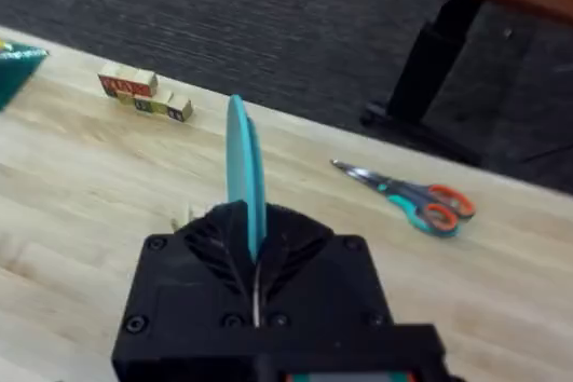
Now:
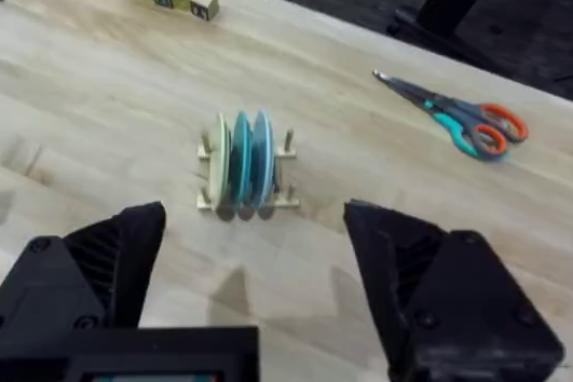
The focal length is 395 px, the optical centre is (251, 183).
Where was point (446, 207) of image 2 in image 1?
[408, 283]
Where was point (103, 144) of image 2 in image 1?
[83, 235]
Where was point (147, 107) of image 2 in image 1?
[126, 200]
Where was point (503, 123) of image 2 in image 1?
[451, 202]
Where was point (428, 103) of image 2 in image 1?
[382, 186]
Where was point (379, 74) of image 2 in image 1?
[336, 163]
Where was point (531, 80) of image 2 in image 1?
[500, 160]
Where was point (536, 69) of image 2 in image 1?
[503, 150]
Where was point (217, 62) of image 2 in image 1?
[191, 157]
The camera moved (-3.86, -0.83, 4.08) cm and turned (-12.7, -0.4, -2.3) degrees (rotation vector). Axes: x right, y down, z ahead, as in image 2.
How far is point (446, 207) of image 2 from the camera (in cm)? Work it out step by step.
Same point in image 1: (408, 283)
Lens distortion: small
Without the rotation = (408, 283) rotated by (12.7, 0.4, 2.3) degrees = (404, 200)
Parallax in x = 404 - 446 = -42 px
Pixels from centre = 404 - 251 = 153 px
Depth = (focal length * move right - pixels from centre * move ahead) / parallax = (395 * (-3.86) - 153 * 4.08) / (-42) = (-1524.7 - 624.24) / (-42) = -2148.94 / (-42) = 51.2 cm
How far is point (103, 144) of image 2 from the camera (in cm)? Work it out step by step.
Same point in image 1: (83, 235)
Lens distortion: small
Without the rotation = (83, 235) rotated by (12.7, 0.4, 2.3) degrees = (87, 140)
Parallax in x = 87 - 103 = -16 px
Pixels from centre = 87 - 251 = -164 px
Depth = (focal length * move right - pixels from centre * move ahead) / parallax = (395 * (-3.86) - (-164) * 4.08) / (-16) = (-1524.7 - (-669.12)) / (-16) = -855.58 / (-16) = 53.5 cm
